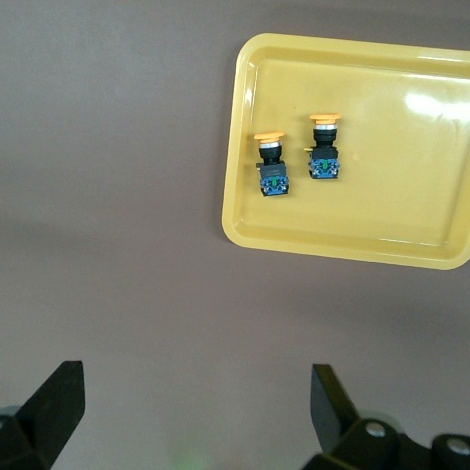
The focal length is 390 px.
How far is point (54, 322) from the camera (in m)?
0.608
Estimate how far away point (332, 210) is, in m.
0.528
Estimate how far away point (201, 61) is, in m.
0.493
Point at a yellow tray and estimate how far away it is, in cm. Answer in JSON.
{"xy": [427, 112], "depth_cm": 48.6}
